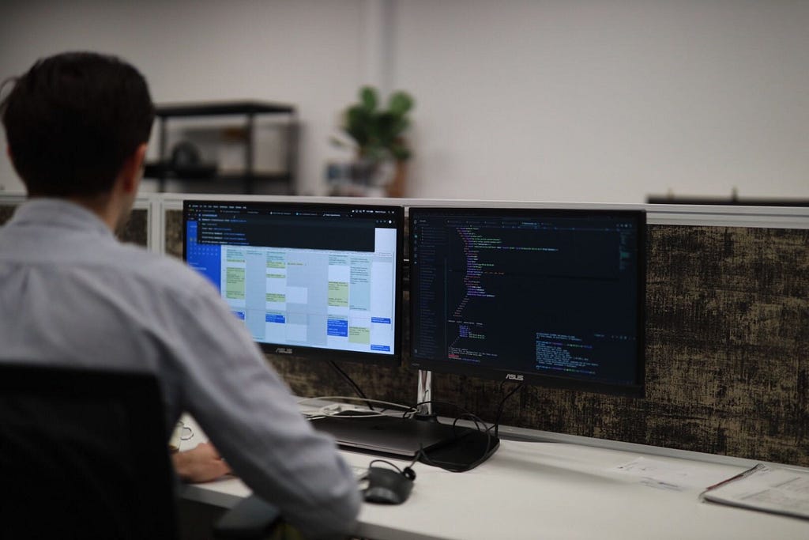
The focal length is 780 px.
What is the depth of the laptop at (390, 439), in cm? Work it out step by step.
Edges: (312, 419), (459, 434)
Actual size ≈ 26.9 cm
Size in the image = √((459 - 312)² + (434 - 419)²) = 148 px
Depth = focal length × actual size / size in the image = 780 × 26.9 / 148 = 141.8 cm
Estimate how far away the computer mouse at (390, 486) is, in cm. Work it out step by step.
Edges: (361, 490), (412, 490)
Actual size ≈ 7.5 cm
Size in the image = 412 - 361 = 51 px
Depth = focal length × actual size / size in the image = 780 × 7.5 / 51 = 114.7 cm
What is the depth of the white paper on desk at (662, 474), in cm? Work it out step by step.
Edges: (617, 465), (720, 481)
Actual size ≈ 17.2 cm
Size in the image = √((720 - 617)² + (481 - 465)²) = 104 px
Depth = focal length × actual size / size in the image = 780 × 17.2 / 104 = 129.0 cm
